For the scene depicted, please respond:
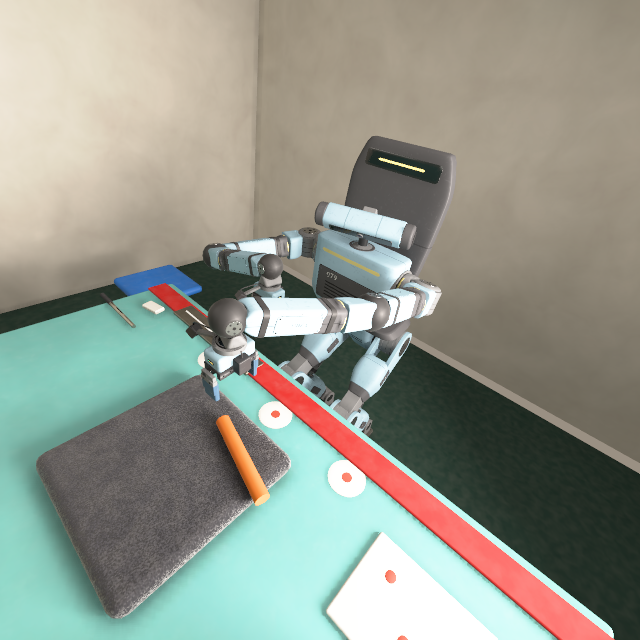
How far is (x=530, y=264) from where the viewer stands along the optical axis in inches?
85.52

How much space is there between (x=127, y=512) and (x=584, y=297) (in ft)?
8.074

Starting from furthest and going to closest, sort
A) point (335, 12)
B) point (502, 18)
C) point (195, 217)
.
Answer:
point (195, 217) > point (335, 12) > point (502, 18)

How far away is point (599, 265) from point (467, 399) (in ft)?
3.734

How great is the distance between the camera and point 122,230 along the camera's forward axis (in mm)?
2844

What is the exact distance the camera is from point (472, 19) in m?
1.932

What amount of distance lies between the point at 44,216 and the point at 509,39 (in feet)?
10.302

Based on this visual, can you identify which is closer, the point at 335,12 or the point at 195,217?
the point at 335,12

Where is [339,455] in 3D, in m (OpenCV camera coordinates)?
(0.059, 0.409, 1.025)

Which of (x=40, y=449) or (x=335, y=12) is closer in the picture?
(x=40, y=449)

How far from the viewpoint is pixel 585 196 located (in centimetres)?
187.8

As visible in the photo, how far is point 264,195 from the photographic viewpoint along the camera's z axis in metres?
3.583

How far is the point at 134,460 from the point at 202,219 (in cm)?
291.6

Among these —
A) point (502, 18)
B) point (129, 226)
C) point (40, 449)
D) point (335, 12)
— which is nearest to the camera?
point (40, 449)

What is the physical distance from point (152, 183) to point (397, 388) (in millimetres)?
2580

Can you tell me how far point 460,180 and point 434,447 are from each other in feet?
5.680

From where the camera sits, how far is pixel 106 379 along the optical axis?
1.140 m

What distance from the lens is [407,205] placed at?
1280 millimetres

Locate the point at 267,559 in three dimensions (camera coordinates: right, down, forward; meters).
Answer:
(-0.120, 0.550, 0.780)

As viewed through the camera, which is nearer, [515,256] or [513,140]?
[513,140]

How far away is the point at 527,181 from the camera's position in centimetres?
202.9

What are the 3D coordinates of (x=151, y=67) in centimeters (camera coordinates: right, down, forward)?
(-122.2, -183.2, 246.6)

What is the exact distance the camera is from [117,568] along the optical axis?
680 millimetres
